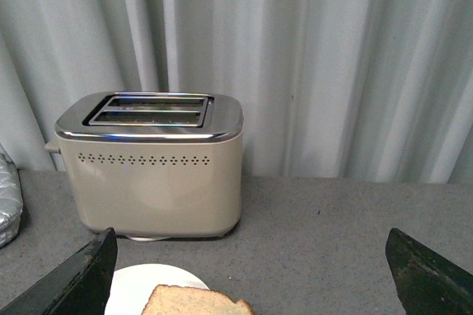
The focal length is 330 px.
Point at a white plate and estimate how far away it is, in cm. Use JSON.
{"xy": [133, 283], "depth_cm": 42.6}
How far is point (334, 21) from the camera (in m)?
0.518
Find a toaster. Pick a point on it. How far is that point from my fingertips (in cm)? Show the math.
Where the fingertips would meet: pixel (243, 237), depth ≈ 10.0 cm
Toaster: pixel (152, 159), depth ≈ 41.5 cm
Ahead = object depth − fingertip depth = 41.5 − 10.0 = 31.5 cm
Right of the fingertips ≈ -9.0 cm
Down from the fingertips ≈ -2.7 cm
Straight-line distance = √(ahead² + right² + down²) = √(31.5² + (-9.0)² + (-2.7)²) = 32.9 cm
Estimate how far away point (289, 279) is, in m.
0.437
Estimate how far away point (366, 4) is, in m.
0.482
